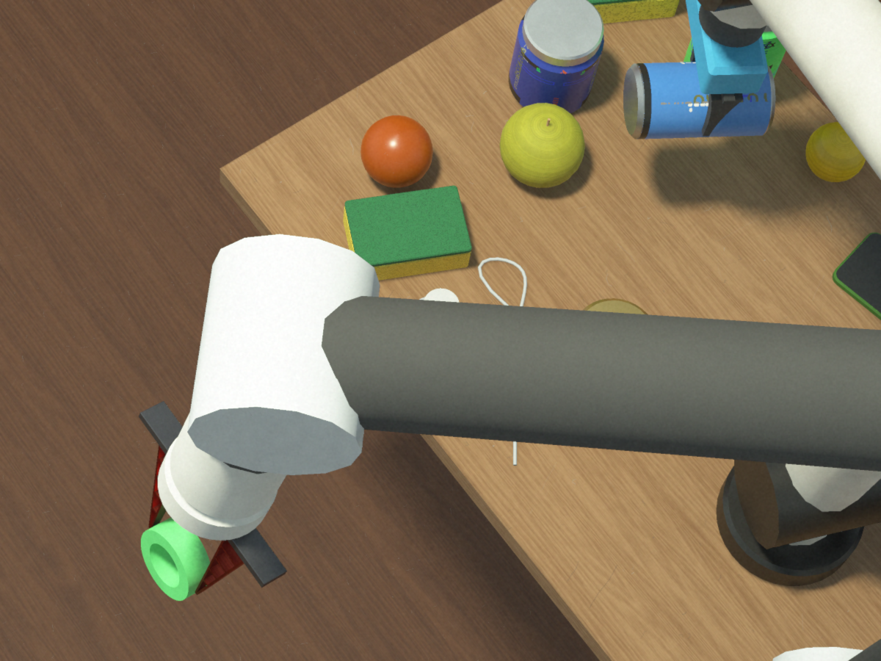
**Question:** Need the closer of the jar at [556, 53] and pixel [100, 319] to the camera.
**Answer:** The closer one is the jar at [556, 53].

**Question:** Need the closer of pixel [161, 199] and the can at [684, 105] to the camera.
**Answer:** The closer one is the can at [684, 105].

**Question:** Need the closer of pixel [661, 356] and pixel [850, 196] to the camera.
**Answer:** The closer one is pixel [661, 356].

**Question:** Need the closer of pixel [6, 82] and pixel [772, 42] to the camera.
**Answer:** The closer one is pixel [772, 42].

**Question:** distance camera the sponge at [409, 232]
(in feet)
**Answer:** It's roughly 5.9 ft from the lens.

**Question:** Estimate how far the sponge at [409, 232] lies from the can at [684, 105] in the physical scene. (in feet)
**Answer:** About 0.9 ft, straight-line.

